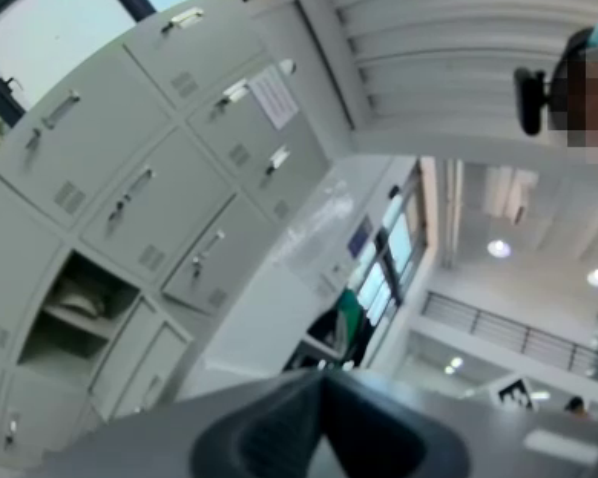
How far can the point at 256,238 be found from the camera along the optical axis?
91.3 centimetres

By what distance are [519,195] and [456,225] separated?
1.579 metres

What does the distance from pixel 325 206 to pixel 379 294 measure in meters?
3.032

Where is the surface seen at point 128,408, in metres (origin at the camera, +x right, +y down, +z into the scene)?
(-0.509, 0.478, 0.491)

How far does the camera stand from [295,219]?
1050 millimetres

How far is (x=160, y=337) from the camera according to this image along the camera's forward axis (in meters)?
0.572

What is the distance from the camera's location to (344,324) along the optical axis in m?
2.147

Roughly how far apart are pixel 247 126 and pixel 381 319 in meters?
4.561

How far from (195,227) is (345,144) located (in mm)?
1570

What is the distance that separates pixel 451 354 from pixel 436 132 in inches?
224.01

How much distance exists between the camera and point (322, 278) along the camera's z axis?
6.742 feet

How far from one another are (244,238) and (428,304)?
6032 millimetres

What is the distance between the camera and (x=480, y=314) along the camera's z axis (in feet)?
14.839

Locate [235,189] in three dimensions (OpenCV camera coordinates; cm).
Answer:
(-22.6, -17.8, 80.7)

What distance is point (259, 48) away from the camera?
0.717 metres

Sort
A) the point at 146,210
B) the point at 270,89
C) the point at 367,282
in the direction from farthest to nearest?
the point at 367,282, the point at 270,89, the point at 146,210

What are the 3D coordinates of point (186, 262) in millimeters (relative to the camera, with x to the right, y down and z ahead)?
(-370, 74, 721)

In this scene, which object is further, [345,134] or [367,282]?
[367,282]

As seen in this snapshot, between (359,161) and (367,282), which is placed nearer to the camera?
(359,161)

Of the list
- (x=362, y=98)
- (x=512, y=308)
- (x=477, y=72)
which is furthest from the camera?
(x=512, y=308)

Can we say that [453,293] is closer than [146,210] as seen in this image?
No

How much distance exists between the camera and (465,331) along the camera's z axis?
4508mm

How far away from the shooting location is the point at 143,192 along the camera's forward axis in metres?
0.598
